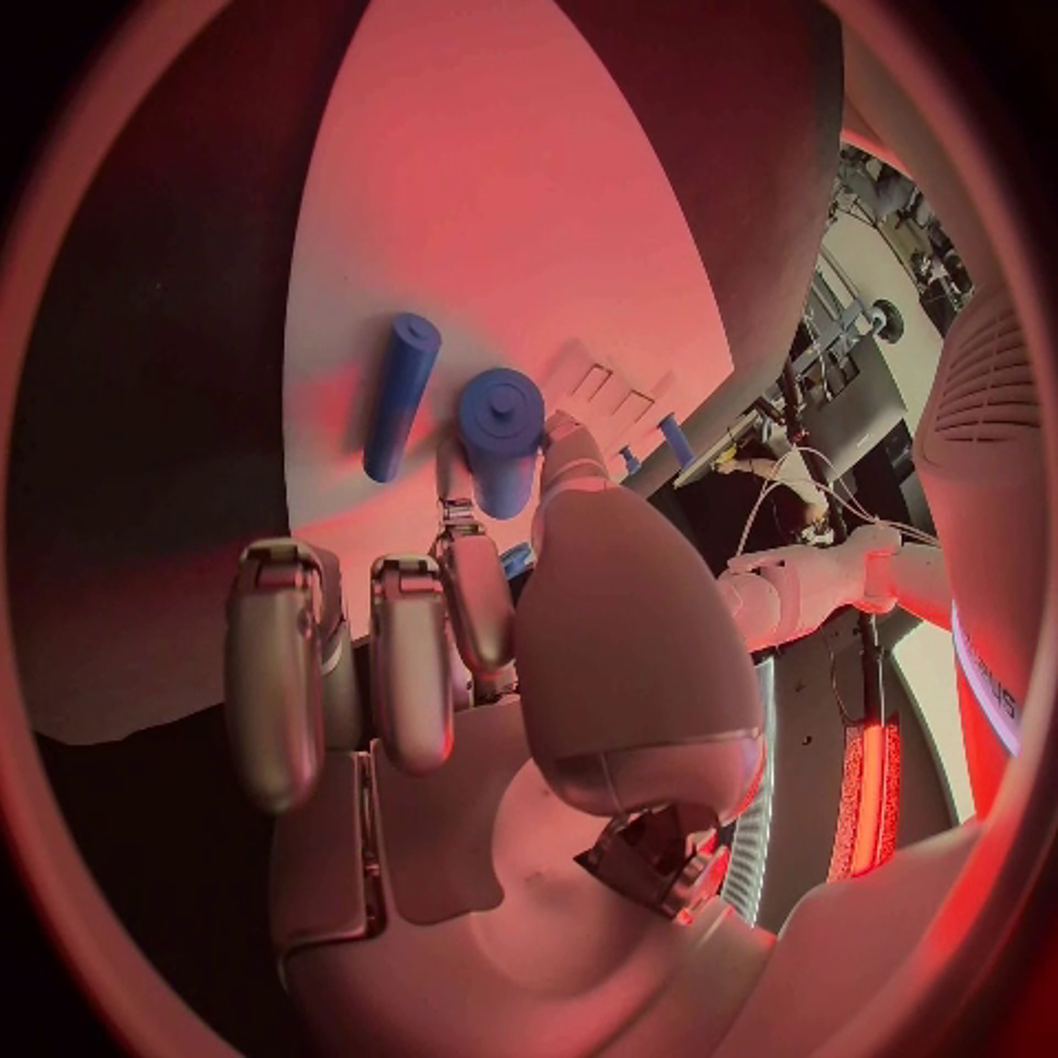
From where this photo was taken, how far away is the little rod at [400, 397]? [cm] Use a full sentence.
The camera sees the little rod at [400, 397] at a depth of 7.7 cm.
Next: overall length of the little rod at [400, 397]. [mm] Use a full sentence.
Along its longest axis, the little rod at [400, 397] measures 49 mm.
